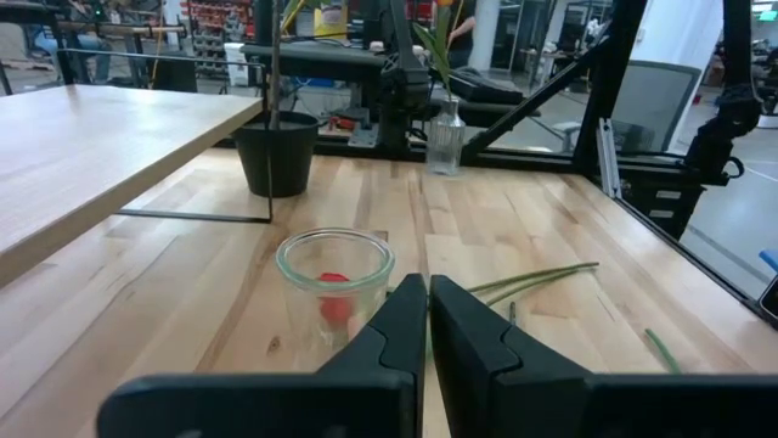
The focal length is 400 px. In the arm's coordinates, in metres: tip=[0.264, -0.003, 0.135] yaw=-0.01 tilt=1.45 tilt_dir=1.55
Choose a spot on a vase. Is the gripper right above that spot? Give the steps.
Vase: at (334, 270)
Spot straight below the gripper: below the picture
Gap right in the picture ≈ -0.034 m
Gap up in the picture ≈ 0.053 m
Picture right, in the arm's axes = (cos(yaw), sin(yaw)) = (cos(-0.01), sin(-0.01)) = (1.000, -0.010)
Picture up, in the arm's axes = (-sin(yaw), cos(yaw)) = (0.010, 1.000)
Move = gap right × picture right + gap up × picture up = -0.034 × (1.000, -0.010) + 0.053 × (0.010, 1.000) = (-0.033, 0.053) m
New position = tip + move = (0.264, -0.003) + (-0.033, 0.053) = (0.231, 0.050) m
Length of the move = √((-0.033)² + 0.053²) = 0.062 m
Lined up (within 0.02 m)? 0.062 ≥ 0.02, so no
